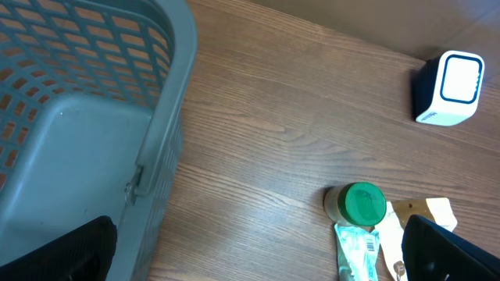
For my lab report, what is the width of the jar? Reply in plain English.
Looks like 6.1 centimetres.

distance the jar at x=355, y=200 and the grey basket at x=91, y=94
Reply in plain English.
Around 45.4 centimetres, point to point.

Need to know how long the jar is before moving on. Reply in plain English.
About 9.7 centimetres, I think.

